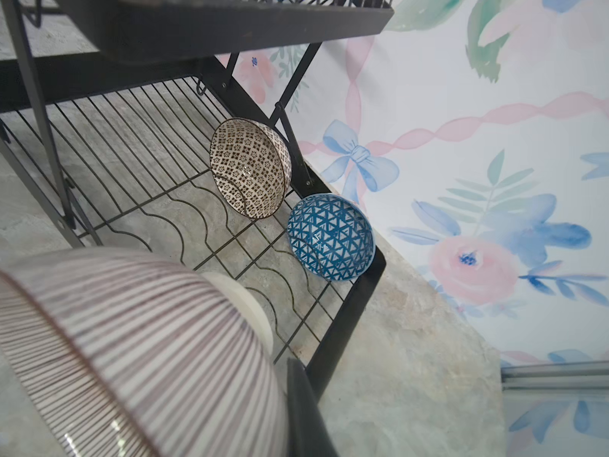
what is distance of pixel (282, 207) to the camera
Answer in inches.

~15.1 in

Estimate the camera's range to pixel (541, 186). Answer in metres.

~0.390 m

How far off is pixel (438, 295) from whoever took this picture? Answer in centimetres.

~53.9 cm

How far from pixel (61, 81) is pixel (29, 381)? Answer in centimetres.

~30.5 cm

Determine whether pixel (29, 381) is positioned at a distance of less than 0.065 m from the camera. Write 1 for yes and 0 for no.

0

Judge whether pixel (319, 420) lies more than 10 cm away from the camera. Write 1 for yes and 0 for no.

0

